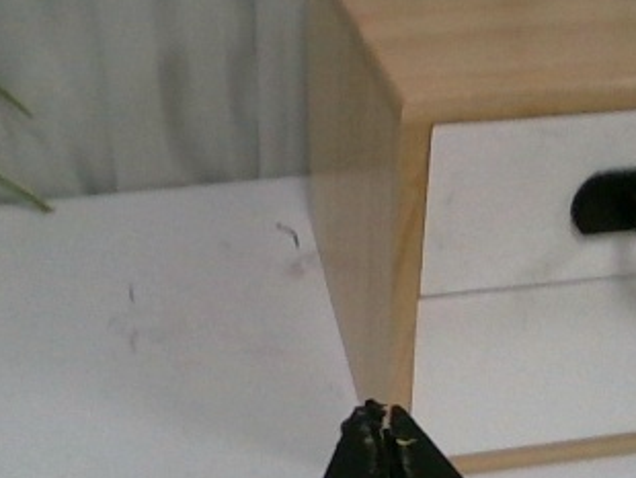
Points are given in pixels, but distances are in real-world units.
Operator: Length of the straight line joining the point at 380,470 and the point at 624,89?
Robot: 25.9 cm.
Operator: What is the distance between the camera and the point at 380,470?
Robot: 8.5 cm.
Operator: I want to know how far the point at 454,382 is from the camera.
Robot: 36.9 cm.
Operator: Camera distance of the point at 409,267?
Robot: 33.3 cm.
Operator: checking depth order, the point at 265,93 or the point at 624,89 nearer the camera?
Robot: The point at 624,89.
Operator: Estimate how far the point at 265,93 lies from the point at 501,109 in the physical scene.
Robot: 35.1 cm.
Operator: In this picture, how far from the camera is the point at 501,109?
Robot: 30.2 cm.
